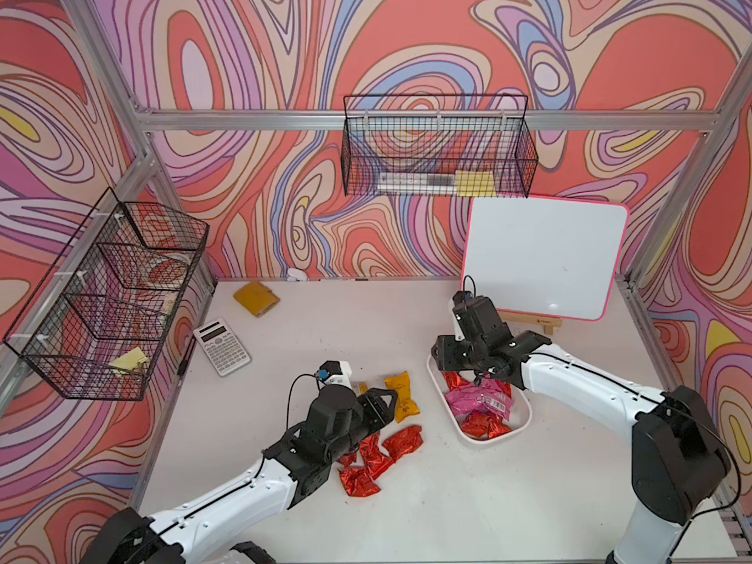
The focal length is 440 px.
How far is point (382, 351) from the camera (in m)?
1.075
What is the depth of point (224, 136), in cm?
95.6
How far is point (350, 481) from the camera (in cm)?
84.7
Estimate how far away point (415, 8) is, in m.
0.789
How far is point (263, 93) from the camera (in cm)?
89.3
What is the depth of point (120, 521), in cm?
43.8
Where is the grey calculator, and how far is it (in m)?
(220, 345), 1.068 m
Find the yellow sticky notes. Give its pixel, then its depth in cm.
(471, 183), 83.6 cm
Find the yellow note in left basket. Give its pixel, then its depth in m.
(133, 359), 0.726 m
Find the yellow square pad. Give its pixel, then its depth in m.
(258, 299), 1.180 m
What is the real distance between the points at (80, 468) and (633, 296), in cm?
132.6
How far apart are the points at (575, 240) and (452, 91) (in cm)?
43.5
